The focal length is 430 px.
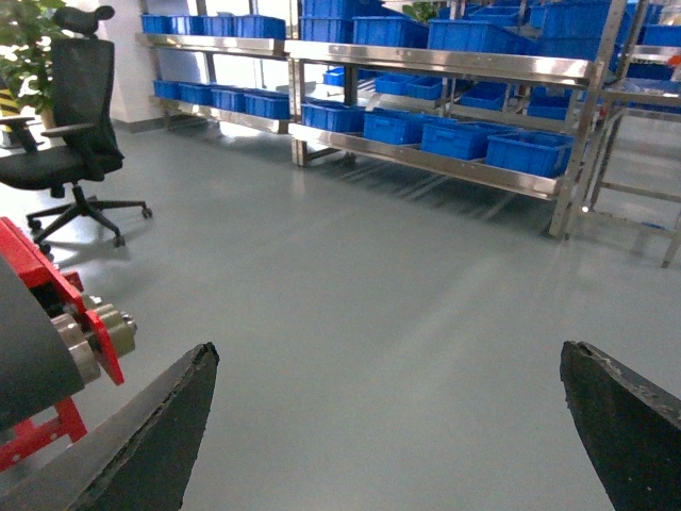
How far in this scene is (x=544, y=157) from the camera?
2126 millimetres

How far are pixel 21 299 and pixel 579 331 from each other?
5.766 ft

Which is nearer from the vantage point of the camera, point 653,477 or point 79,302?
point 653,477

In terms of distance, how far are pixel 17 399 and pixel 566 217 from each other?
8.126ft

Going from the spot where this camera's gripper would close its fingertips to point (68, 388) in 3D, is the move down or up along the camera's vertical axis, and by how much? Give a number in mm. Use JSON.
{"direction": "down", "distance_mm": 110}

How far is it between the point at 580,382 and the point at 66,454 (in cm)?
9.8

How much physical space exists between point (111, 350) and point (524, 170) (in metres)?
2.176

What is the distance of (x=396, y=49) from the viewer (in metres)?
2.338

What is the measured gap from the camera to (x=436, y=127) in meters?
2.460

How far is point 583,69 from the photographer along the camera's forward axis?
6.077ft

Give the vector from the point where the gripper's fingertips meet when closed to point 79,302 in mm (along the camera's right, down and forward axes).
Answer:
(-328, 23, 405)

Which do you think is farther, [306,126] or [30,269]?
[306,126]

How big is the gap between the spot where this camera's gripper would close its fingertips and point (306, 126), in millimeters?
3062

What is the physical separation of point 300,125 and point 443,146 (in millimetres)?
1079

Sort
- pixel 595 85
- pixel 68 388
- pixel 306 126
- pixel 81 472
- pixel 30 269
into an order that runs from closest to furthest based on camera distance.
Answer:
pixel 81 472 < pixel 68 388 < pixel 30 269 < pixel 595 85 < pixel 306 126

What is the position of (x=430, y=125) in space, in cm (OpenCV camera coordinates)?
(48.4, -81.4, 248.7)

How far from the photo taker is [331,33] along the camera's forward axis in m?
2.595

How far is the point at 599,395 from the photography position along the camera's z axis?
0.086 meters

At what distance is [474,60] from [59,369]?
221.3 cm

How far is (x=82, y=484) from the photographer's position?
0.061 meters

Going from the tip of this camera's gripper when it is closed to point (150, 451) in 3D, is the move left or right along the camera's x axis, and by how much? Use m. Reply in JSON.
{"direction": "left", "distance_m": 0.043}

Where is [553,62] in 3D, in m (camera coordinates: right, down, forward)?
(0.928, -0.911, 1.908)

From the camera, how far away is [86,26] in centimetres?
204.3

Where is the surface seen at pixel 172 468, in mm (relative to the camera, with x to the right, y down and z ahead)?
(-33, 39, 81)

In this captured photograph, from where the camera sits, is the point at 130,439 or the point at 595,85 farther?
the point at 595,85

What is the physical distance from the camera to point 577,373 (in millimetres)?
94

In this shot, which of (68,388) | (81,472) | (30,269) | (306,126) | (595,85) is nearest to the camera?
(81,472)
